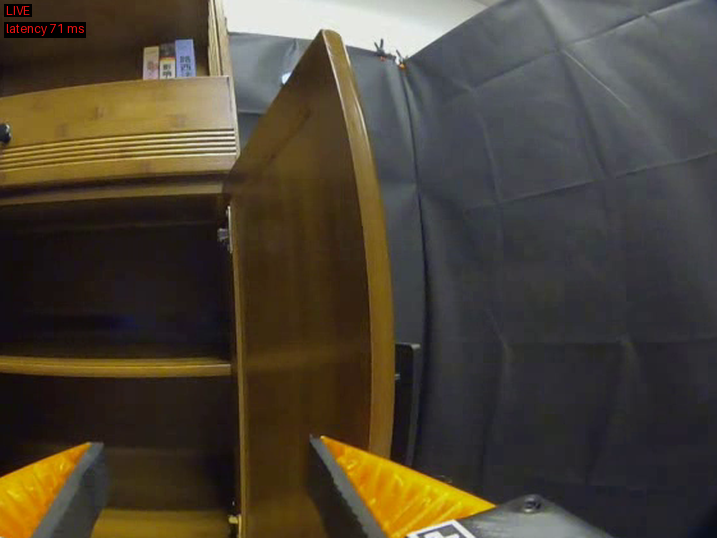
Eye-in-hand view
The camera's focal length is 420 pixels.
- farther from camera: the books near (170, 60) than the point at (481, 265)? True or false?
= False.
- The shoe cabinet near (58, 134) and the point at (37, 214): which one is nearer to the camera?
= shoe cabinet near (58, 134)
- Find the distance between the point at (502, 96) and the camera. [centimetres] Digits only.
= 98.8
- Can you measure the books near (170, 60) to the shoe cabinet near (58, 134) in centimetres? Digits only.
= 42.8
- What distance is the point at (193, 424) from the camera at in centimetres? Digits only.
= 69.7
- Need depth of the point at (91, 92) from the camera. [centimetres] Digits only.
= 38.3
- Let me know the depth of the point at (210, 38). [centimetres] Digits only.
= 75.5
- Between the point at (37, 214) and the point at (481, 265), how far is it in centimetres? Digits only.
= 98.6
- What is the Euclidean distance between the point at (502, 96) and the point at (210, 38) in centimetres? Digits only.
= 76.5
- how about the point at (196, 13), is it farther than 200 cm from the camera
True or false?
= False.
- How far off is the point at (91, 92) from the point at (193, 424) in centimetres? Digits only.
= 68.3
